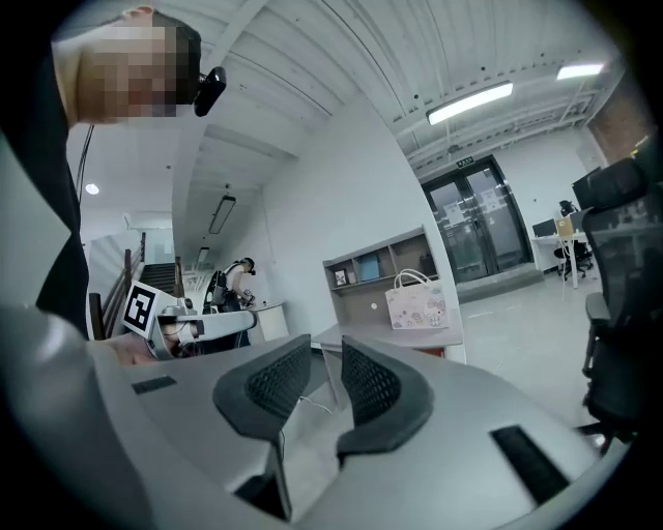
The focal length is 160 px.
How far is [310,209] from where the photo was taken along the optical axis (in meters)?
1.667

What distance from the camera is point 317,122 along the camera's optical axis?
1477mm

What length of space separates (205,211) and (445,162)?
15.626ft

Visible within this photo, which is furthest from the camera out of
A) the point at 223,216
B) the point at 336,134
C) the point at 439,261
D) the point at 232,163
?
the point at 223,216

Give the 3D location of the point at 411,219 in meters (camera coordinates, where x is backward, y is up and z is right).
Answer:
(-1.029, 0.302, 0.580)

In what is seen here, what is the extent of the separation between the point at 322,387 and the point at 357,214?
4.882 ft

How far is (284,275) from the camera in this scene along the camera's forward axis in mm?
2021

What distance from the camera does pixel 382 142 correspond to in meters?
1.102

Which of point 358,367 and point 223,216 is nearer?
point 358,367

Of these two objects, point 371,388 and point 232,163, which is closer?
point 371,388

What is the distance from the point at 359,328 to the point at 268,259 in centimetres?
170.8

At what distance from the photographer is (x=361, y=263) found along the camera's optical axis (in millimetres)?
1271

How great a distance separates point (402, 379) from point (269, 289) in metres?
2.451

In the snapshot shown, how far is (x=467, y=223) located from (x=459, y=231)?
254 millimetres

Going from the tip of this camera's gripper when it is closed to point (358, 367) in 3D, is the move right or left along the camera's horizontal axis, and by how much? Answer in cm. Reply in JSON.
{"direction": "right", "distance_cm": 2.4}

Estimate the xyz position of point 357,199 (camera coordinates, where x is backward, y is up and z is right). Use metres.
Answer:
(-1.294, 0.546, 0.235)

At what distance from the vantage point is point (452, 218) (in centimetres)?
283.8

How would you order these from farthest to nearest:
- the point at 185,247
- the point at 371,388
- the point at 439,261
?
1. the point at 185,247
2. the point at 439,261
3. the point at 371,388

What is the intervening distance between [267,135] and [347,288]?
1904 mm

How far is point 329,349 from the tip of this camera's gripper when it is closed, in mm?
1105

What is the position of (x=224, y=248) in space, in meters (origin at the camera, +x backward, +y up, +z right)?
(-3.831, 0.360, -2.943)

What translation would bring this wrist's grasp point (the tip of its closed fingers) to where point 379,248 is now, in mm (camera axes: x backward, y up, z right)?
(-1006, 148, 364)

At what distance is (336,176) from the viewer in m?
1.424

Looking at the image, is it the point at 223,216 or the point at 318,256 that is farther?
the point at 223,216

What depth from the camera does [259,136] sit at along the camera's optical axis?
139.4cm

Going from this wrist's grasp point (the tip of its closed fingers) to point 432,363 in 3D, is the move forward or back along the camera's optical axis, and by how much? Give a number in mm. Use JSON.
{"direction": "back", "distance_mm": 45}

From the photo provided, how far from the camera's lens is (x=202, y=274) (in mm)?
4726
